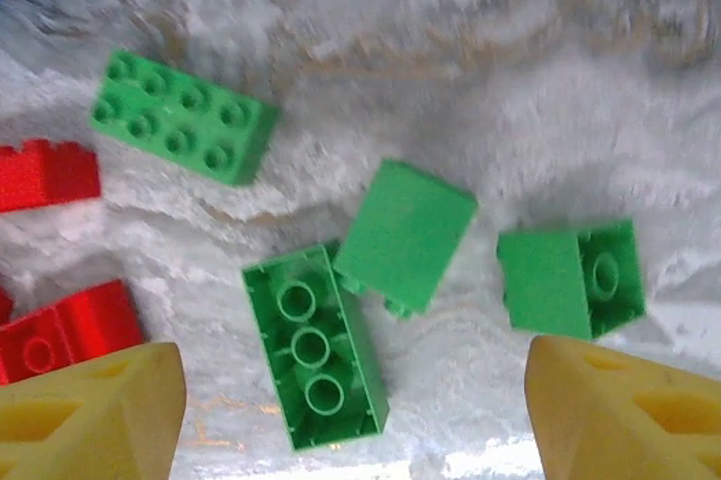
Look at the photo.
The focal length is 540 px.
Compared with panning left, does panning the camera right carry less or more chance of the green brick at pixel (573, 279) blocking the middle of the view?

more

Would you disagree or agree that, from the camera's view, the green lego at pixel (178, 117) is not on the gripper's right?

agree

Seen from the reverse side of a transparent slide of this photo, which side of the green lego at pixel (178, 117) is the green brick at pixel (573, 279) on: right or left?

left

